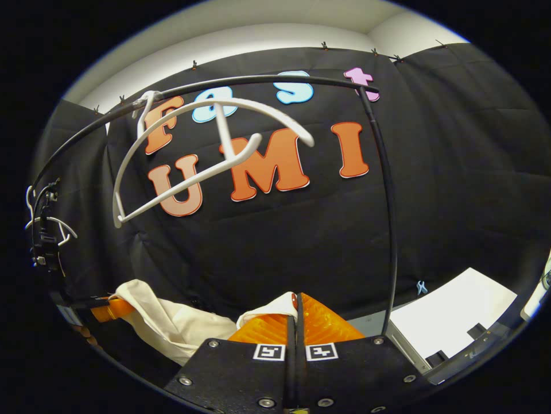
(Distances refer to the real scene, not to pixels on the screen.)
Give an estimate of the distance between the spot at (x=171, y=135) and the spot at (x=190, y=295). A rough figure will do. Use a full sentence. Answer: The distance from the spot at (x=171, y=135) to the spot at (x=190, y=295) is 1.17m.
camera to the spot at (x=243, y=137) distance pls
A rough figure will do. Use a full sentence. Answer: In camera coordinates, the spot at (x=243, y=137) has a depth of 0.83m.
Estimate how far the spot at (x=402, y=266) lies from the spot at (x=350, y=238) in the physical scene. A rough figure will do. Use a full sentence. Answer: The distance separating the spot at (x=350, y=238) and the spot at (x=402, y=266) is roughly 0.54m.
How much farther into the scene does the spot at (x=402, y=266) lie than the spot at (x=255, y=124)? A rough figure will do. Use a full sentence. Answer: The range offset of the spot at (x=402, y=266) beyond the spot at (x=255, y=124) is 0.18m.
